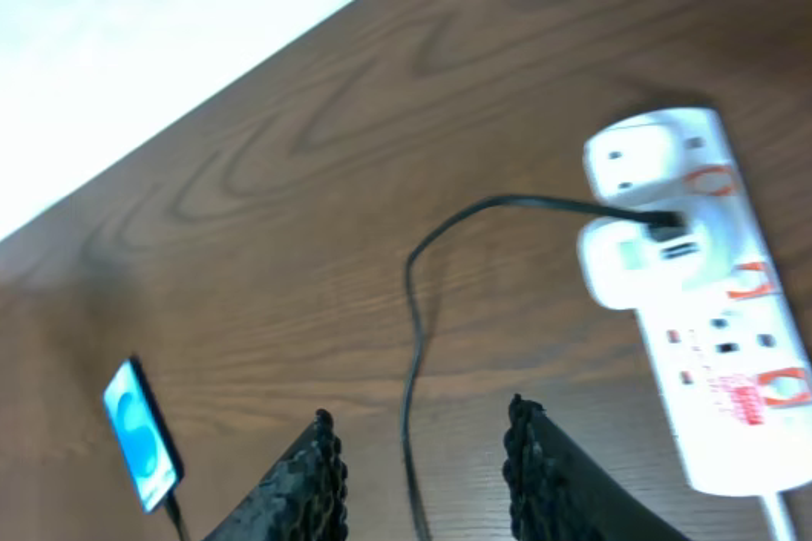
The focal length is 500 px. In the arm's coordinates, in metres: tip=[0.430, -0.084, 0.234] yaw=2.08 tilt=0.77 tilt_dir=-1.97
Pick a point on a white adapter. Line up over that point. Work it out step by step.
White adapter: pixel (693, 276)
Spot straight below the gripper: (614, 385)
Error right in the image: about 0.048 m
Error up in the image: about 0.056 m
Image right, in the arm's axes = (cos(yaw), sin(yaw)) = (cos(2.08), sin(2.08)) = (-0.487, 0.873)
Image up, in the arm's axes = (-sin(yaw), cos(yaw)) = (-0.873, -0.487)
Move = error right * image right + error up * image up = 0.048 * (-0.487, 0.873) + 0.056 * (-0.873, -0.487) = (-0.072, 0.015) m
Target = tip + move = (0.430, -0.084) + (-0.072, 0.015) = (0.358, -0.069) m
Length of the move = sqrt((-0.072)^2 + 0.015^2) = 0.074 m
Lined up before moving (within 0.02 m)? 0.074 >= 0.02, so no
